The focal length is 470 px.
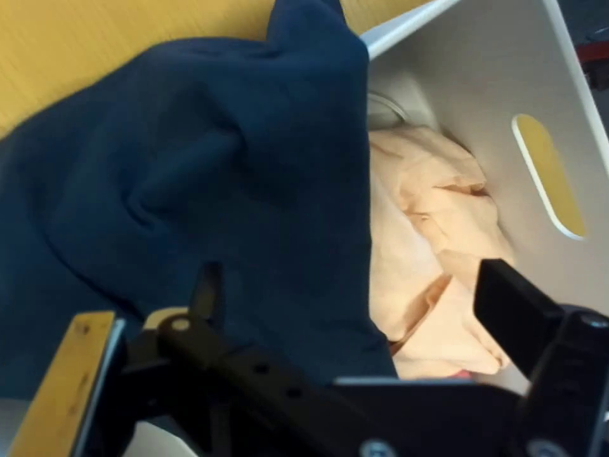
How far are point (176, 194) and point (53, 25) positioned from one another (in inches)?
7.64

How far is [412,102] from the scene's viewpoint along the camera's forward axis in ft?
1.304

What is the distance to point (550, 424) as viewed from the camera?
78 millimetres

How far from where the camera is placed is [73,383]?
8.9 centimetres

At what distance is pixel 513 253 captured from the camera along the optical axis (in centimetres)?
42.0

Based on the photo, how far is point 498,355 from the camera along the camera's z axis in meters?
0.363

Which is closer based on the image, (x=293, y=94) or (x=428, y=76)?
(x=293, y=94)

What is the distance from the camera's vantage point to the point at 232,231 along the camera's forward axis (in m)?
0.247

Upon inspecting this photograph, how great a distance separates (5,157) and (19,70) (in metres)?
0.107

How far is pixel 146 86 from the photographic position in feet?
0.851

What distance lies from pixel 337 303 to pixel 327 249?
3.5 centimetres

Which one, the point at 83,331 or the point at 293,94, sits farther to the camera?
the point at 293,94

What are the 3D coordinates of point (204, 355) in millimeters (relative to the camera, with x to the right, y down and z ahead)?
(-22, 27, 98)

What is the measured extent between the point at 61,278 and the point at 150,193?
0.229 ft

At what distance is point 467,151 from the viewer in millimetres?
394

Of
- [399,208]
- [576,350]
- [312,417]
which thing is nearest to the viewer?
[312,417]

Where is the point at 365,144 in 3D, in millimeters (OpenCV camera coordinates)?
(30, -41, 232)

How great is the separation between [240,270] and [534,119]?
20.5cm

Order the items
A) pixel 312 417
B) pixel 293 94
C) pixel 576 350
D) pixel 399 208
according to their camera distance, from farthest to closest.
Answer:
pixel 399 208
pixel 293 94
pixel 576 350
pixel 312 417

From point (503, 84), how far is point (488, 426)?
0.271 m

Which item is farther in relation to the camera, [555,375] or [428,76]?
[428,76]

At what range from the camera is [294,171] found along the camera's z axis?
0.233 meters

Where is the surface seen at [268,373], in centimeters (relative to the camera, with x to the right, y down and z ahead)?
(-0.7, 2.8, 8.9)
